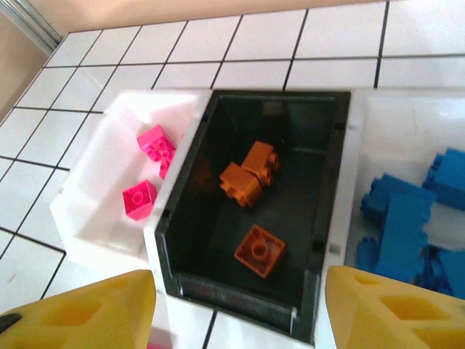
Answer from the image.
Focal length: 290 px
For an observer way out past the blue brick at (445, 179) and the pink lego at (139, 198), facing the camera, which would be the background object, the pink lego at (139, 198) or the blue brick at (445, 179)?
the blue brick
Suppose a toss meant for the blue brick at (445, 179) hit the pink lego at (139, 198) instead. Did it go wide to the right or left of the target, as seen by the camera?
left
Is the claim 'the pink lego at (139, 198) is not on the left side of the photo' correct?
no
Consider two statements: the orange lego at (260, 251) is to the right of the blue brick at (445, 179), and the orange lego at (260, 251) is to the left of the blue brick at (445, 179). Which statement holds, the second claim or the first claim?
the second claim
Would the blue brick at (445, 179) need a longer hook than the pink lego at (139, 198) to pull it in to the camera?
no
